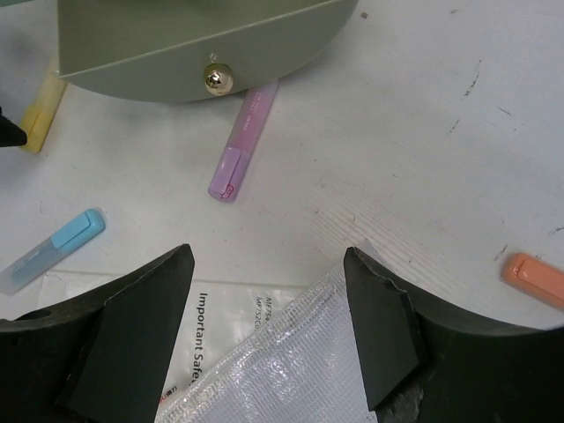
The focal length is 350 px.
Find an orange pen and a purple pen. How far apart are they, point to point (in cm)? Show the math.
Orange pen: pixel (533, 278), depth ≈ 23.4 cm
Purple pen: pixel (242, 141), depth ≈ 29.1 cm
Offset in the image plane ≈ 23.1 cm
Depth offset = 29.1 − 23.4 = 5.7 cm
Total distance = √(offset in the image plane² + depth offset²) = √(23.1² + 5.7²) = 23.8 cm
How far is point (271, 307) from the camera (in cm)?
27.7
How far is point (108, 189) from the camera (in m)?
0.327
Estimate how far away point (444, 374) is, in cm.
6.1
